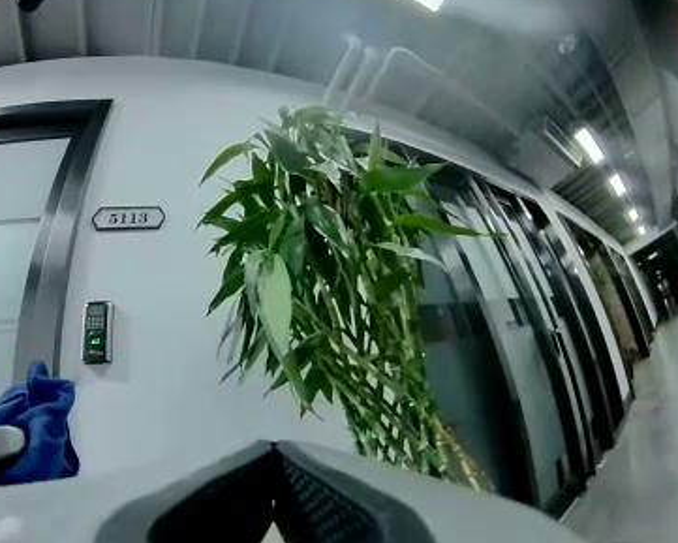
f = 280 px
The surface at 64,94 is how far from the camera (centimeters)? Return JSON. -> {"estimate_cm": 102.0}
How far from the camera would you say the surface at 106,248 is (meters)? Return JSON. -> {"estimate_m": 0.773}
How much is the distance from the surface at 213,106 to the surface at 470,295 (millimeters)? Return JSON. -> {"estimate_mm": 1807}
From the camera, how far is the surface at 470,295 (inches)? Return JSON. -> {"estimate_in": 61.8}
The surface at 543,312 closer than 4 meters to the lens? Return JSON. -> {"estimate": true}
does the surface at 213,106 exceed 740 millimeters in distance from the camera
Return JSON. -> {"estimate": true}
